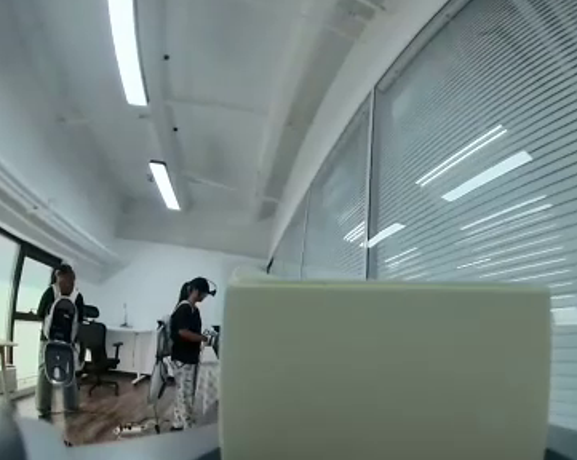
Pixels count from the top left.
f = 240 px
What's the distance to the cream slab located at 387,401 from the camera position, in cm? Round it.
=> 5 centimetres
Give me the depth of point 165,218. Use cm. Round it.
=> 487 centimetres
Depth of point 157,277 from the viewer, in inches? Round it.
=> 174 inches
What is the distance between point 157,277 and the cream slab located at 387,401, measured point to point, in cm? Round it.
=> 503 centimetres
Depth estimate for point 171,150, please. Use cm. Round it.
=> 365 centimetres
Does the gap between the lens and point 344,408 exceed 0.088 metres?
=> no
